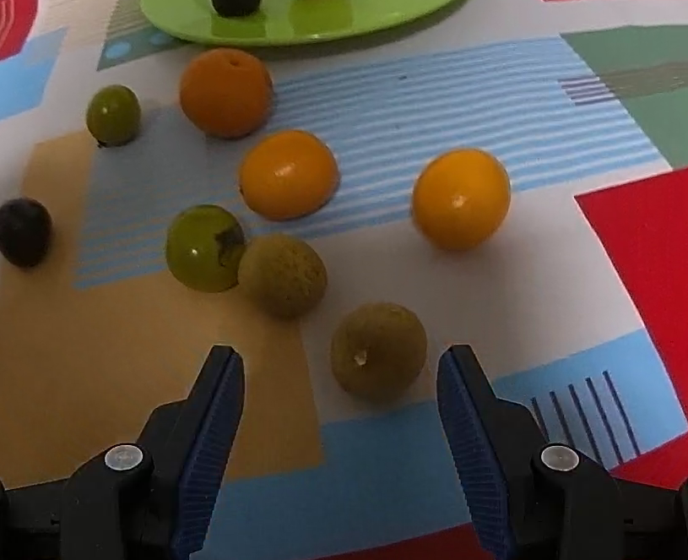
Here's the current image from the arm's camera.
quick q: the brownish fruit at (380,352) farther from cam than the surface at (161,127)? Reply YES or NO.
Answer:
NO
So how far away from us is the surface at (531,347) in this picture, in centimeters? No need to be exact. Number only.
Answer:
16
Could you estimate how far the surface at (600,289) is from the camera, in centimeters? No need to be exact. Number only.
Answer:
16
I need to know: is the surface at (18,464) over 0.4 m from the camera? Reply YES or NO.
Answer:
NO
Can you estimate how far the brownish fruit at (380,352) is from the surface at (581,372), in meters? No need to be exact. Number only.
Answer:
0.07
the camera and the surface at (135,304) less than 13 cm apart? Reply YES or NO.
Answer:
NO
